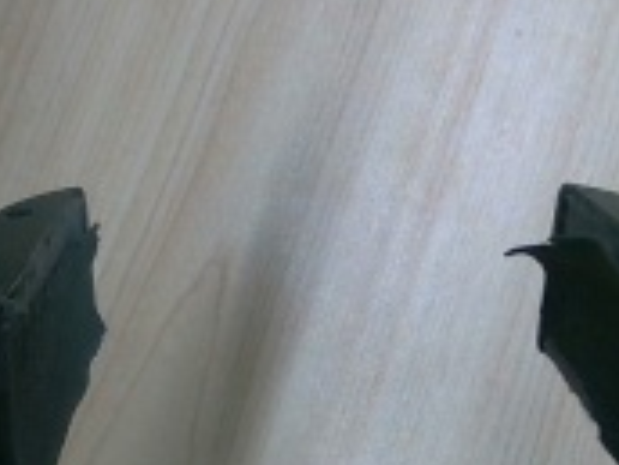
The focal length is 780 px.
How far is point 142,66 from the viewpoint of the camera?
16.2 centimetres

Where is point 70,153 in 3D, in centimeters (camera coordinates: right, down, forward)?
(-4.9, -1.6, 15.7)

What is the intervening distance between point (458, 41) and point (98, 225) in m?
0.089

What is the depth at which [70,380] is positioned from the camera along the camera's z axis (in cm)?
9.3

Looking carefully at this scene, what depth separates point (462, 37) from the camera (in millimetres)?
178

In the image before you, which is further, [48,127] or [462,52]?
[462,52]

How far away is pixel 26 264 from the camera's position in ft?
0.270

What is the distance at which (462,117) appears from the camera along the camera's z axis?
17.7 centimetres

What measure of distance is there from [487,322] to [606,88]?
2.43 inches

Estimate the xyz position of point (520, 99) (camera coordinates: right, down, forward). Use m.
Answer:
(0.047, -0.030, 0.180)

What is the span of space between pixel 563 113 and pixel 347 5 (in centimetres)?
5.5

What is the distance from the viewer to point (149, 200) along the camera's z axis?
0.160 m

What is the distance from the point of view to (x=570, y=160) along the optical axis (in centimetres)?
18.2

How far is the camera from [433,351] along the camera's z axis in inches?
6.74

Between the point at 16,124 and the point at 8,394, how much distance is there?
0.096 meters

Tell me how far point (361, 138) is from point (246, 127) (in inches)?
1.00

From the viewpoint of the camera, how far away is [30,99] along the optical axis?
156 millimetres

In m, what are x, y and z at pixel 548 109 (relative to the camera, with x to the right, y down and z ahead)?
(0.054, -0.028, 0.182)

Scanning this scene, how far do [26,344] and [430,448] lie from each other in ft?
0.369
